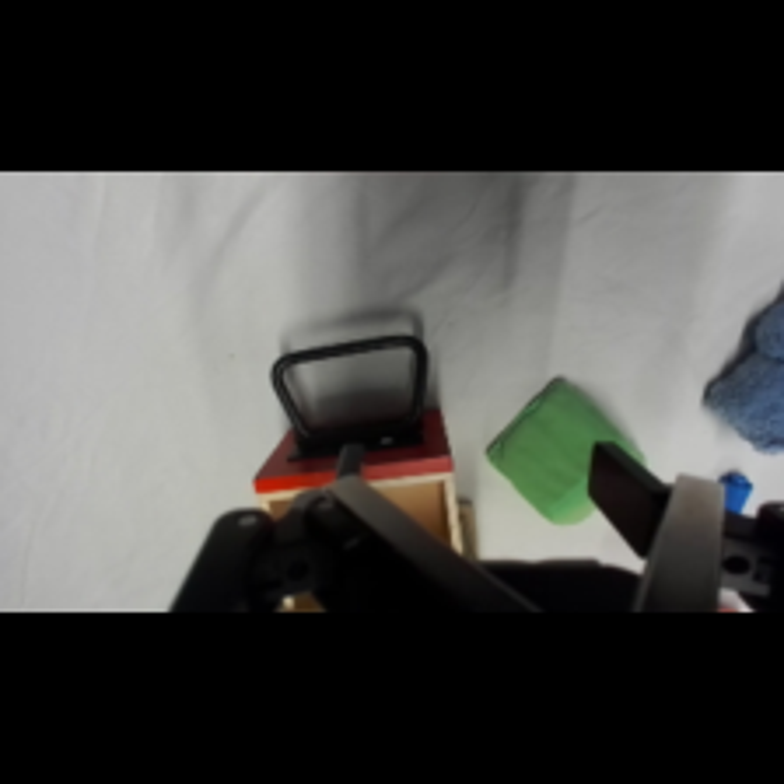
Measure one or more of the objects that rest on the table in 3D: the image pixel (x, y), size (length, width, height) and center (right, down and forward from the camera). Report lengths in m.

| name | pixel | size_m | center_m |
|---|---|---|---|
| green cloth block | [547, 449] | [0.083, 0.073, 0.047] | [0.125, 0.044, 0.312] |

